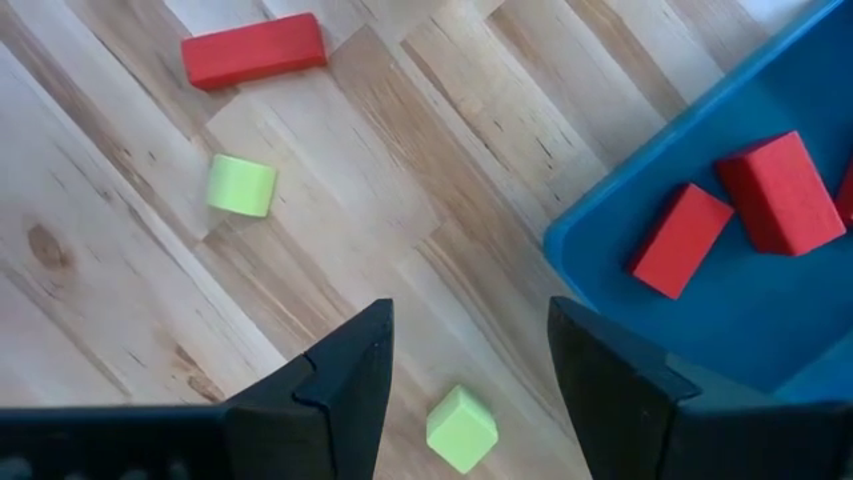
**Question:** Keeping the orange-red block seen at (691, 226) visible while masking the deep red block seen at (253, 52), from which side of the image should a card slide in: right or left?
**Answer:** left

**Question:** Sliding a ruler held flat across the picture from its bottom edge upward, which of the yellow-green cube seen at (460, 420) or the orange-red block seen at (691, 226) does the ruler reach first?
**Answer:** the yellow-green cube

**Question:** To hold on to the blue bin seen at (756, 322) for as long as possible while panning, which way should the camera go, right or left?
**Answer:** right

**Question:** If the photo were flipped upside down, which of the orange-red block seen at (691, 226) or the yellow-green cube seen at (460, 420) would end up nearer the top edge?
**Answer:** the yellow-green cube

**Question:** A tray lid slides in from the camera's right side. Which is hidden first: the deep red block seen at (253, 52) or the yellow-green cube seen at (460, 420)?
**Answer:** the yellow-green cube

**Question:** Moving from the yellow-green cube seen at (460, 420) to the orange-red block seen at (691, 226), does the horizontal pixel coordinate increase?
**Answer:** yes

